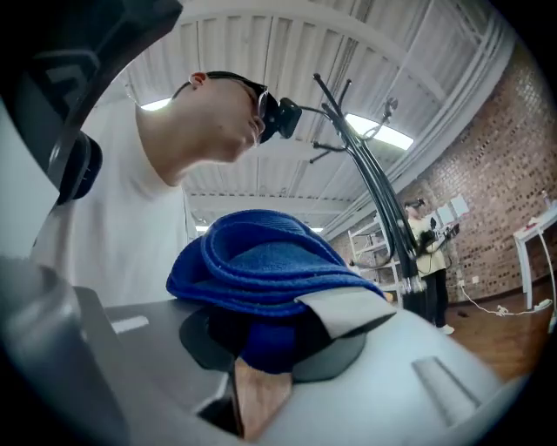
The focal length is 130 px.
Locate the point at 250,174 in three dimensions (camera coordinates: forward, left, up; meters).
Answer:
(2.354, 0.516, 0.842)

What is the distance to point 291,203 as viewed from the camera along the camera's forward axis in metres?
3.237

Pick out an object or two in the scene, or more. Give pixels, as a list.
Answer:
- cloth (260, 280)
- pole (383, 209)

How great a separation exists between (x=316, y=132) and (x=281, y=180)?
1.144 metres

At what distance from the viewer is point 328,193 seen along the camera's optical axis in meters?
3.197

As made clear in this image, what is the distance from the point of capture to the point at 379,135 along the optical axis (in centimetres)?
121.7

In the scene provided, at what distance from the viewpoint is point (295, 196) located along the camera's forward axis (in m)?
3.162

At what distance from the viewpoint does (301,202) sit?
10.884ft

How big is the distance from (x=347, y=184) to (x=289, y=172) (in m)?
1.526

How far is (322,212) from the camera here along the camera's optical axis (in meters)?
3.375

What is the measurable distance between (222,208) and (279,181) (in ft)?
4.558

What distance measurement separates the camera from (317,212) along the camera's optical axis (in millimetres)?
3340

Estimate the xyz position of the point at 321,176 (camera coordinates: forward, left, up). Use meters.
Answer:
(2.610, -0.915, 0.910)

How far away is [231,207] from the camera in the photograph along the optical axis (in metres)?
2.849
